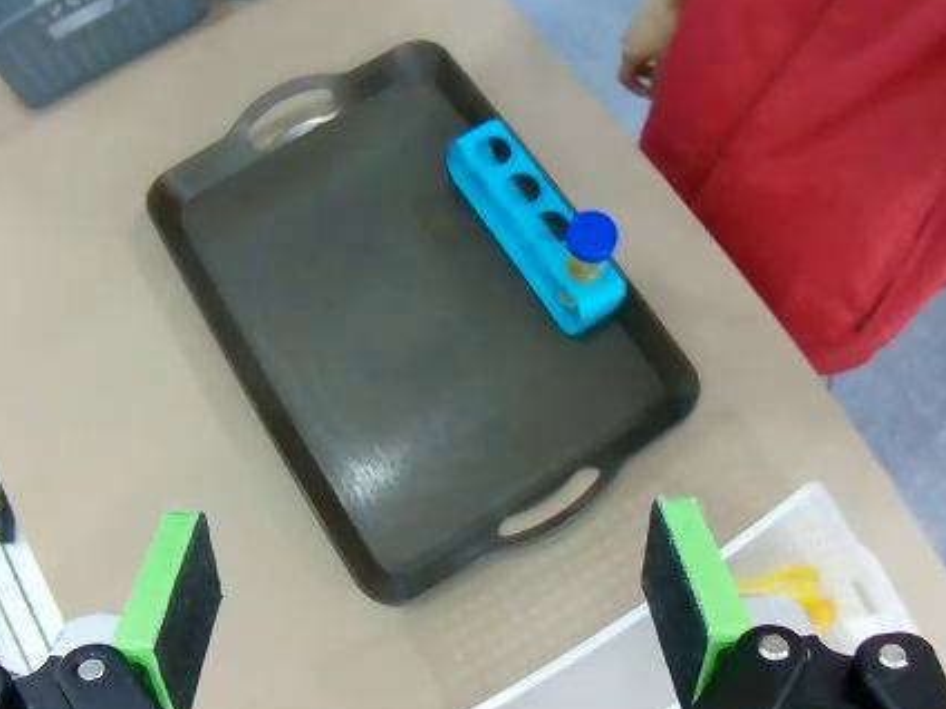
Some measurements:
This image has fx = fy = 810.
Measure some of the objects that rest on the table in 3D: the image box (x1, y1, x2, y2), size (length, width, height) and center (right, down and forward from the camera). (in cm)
1. dark brown tray: [147, 42, 698, 602]; [40.6, 28.6, 1.8]; [-5.0, -4.7, 61.5] cm

